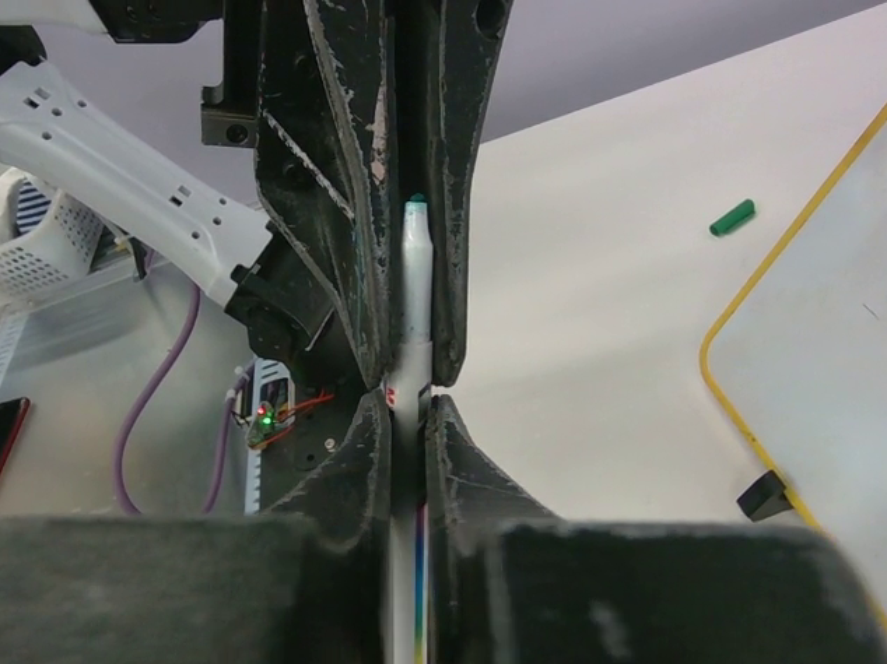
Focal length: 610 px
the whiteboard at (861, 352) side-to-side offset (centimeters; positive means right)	+23
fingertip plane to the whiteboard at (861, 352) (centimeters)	11
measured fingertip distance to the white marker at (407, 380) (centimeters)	2
